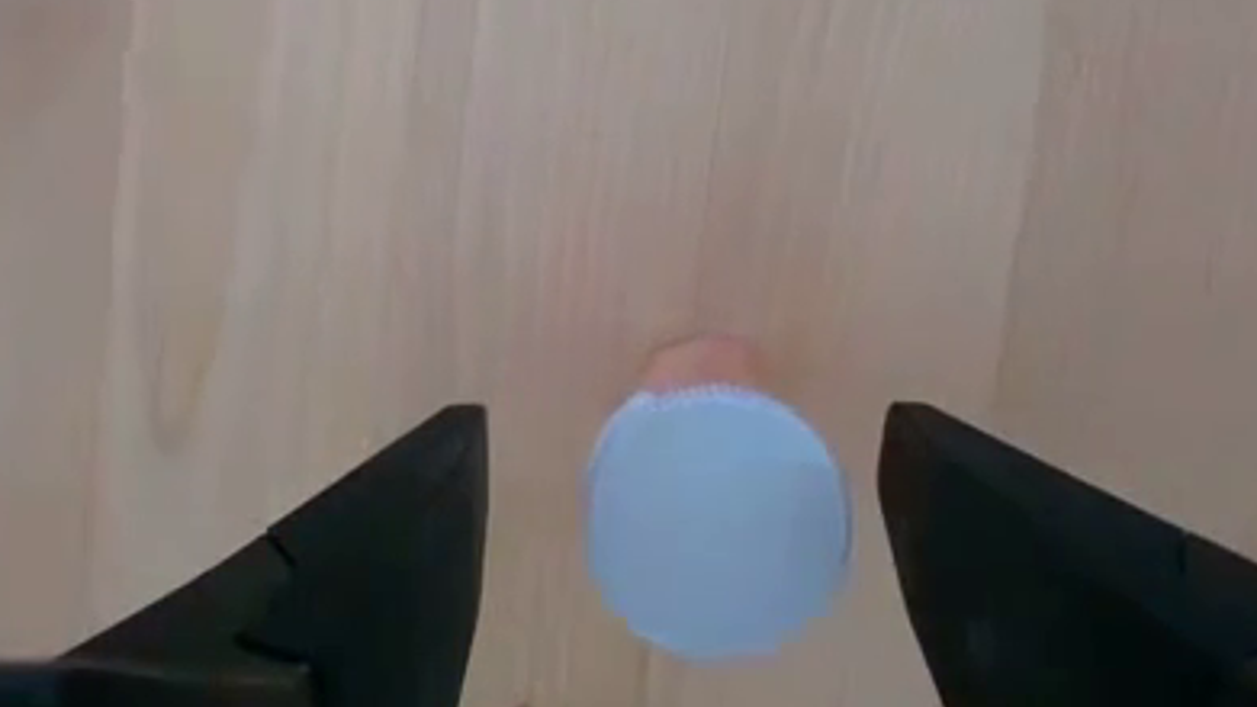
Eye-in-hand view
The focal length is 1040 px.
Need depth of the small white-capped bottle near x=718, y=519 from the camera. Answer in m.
Approximately 0.101 metres.
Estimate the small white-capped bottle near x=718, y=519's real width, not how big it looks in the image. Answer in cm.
Approximately 2.6 centimetres.
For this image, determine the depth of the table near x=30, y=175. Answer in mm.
Approximately 169 millimetres.
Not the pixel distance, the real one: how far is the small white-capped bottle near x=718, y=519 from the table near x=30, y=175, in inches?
Approximately 5.1 inches.
